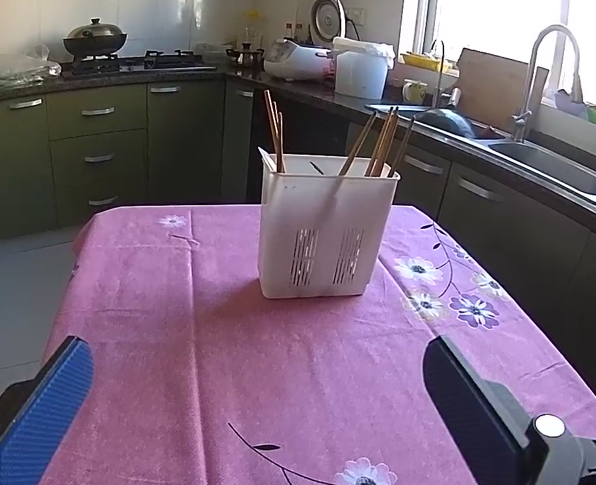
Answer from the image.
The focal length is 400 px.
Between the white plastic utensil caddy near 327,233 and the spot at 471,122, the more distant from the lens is the spot at 471,122.
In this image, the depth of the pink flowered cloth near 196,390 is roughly 0.34 m.
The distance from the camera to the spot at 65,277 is 1.54 m.
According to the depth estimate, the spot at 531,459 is 0.07 m from the camera.
